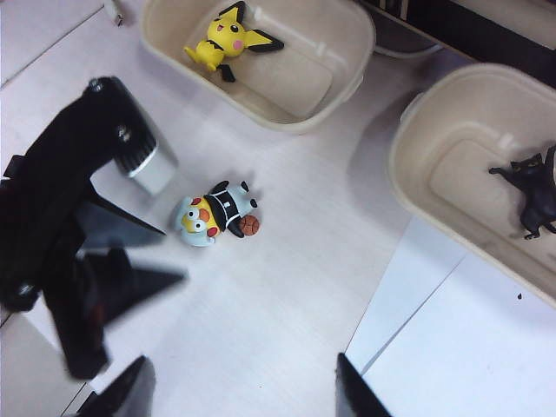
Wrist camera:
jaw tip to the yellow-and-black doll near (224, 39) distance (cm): 30.1
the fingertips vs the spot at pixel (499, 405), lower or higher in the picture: higher
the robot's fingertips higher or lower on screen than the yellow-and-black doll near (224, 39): lower
